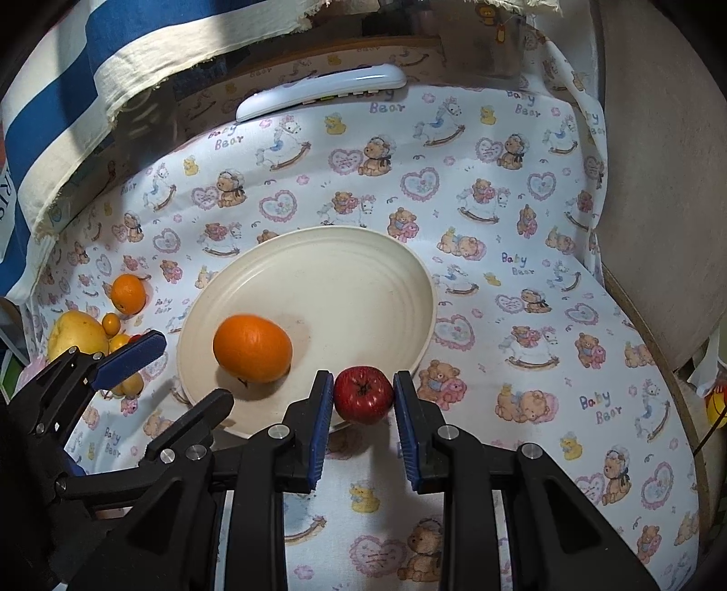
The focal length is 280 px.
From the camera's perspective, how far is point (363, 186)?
0.233 m

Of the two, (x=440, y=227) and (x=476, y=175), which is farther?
(x=440, y=227)

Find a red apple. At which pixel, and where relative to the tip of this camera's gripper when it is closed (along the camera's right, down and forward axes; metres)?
(364, 393), offset (-0.001, -0.001, -0.020)

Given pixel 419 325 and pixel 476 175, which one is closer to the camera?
pixel 419 325

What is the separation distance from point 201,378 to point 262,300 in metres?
0.086

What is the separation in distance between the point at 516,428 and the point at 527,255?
18.8cm

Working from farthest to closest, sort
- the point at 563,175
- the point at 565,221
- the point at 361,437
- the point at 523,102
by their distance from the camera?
the point at 565,221
the point at 563,175
the point at 523,102
the point at 361,437

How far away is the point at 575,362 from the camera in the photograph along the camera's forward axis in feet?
0.527

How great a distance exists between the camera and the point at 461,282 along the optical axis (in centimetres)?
23.2

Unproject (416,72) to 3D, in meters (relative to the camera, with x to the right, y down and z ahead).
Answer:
(0.059, -0.260, 0.225)

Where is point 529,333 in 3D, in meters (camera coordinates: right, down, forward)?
(0.129, 0.021, 0.189)

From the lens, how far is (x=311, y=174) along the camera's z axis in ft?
0.717

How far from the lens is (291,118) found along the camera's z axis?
0.589 feet

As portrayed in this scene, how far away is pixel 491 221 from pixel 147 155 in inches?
14.42

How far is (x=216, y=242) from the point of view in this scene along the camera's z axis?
25.6cm

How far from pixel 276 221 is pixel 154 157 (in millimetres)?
165

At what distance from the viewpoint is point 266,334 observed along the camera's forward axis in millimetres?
155

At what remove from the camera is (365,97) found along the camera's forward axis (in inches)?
6.80
